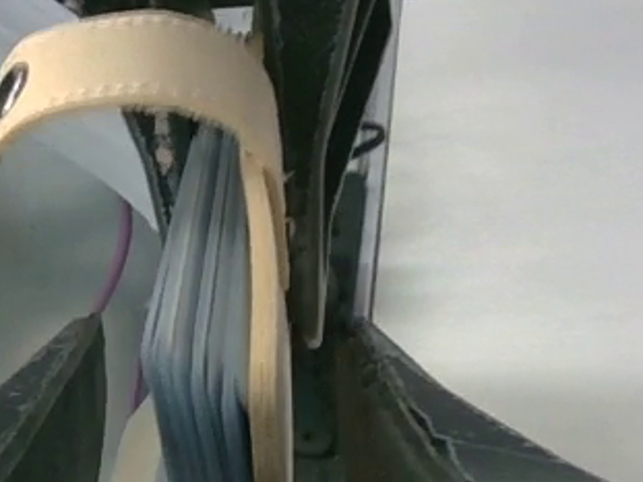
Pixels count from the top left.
Give me the range from the camera to the point at (606, 369).
A: 102.5 centimetres
B: 50.8 centimetres
B
What is the Euclidean distance between the point at (79, 404) and the point at (431, 218)?
A: 92.9 centimetres
B: 48.7 centimetres
B
closest to cam between the point at (73, 298) and the point at (79, 404)?
A: the point at (73, 298)
B: the point at (79, 404)
B
distance from camera to the point at (143, 278)?
A: 237.1 centimetres
B: 122.3 centimetres
C: 459.5 centimetres
D: 63.1 centimetres
D
Roughly how far is the point at (606, 369) from the point at (447, 106) in the actual scene?
A: 21.9 centimetres
B: 59.3 centimetres
C: 36.0 centimetres
D: 97.5 centimetres
A
Give me the range from the camera to the point at (447, 106).
A: 63.6 centimetres
B: 101.1 centimetres
C: 40.0 centimetres
D: 160.6 centimetres
A
What depth would a depth sensor at the camera report for the point at (431, 218)?
A: 125.5 centimetres
B: 59.3 centimetres
B
Please report the distance between the lens and the point at (501, 92).
A: 63.0 centimetres
B: 124.8 centimetres
A
